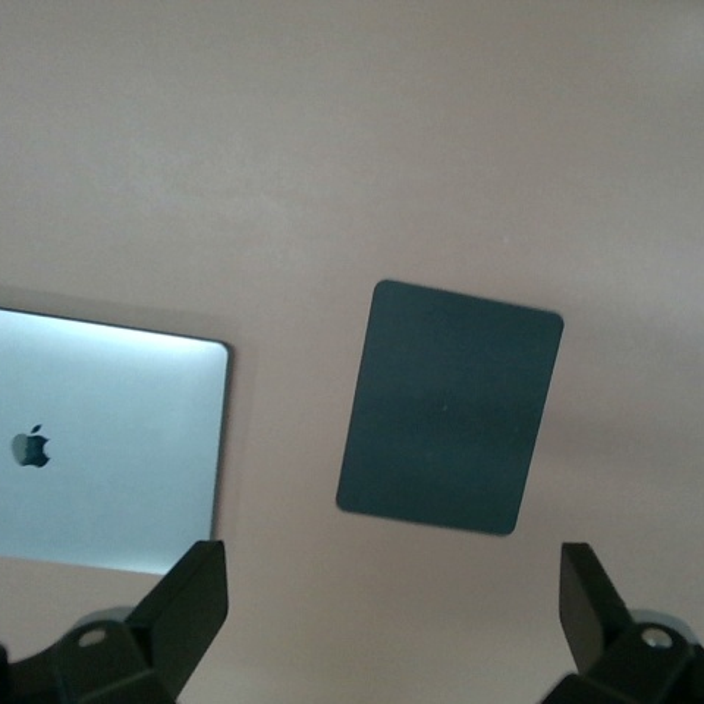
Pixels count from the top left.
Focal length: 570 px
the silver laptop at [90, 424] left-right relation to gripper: Left
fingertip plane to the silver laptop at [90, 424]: 302 mm
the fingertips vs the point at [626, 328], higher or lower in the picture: Lower
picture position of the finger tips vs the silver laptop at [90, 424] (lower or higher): Lower
